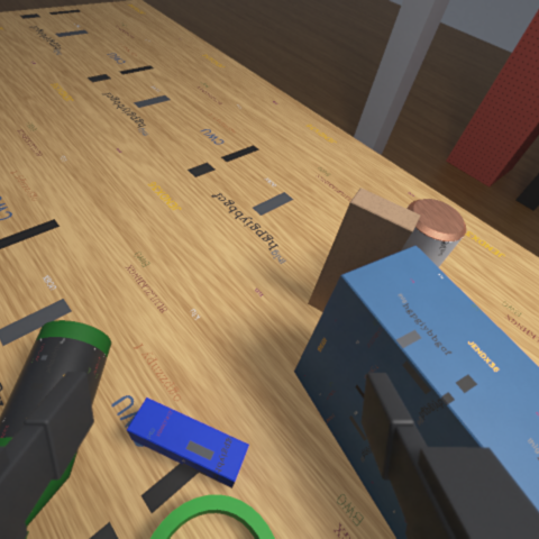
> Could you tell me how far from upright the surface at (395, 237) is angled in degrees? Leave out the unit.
0
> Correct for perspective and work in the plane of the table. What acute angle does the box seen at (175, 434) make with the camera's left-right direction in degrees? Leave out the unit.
20
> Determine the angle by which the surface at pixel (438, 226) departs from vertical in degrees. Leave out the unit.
89
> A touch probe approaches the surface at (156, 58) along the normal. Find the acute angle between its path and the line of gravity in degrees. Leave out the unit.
0
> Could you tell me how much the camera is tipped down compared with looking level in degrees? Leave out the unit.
50
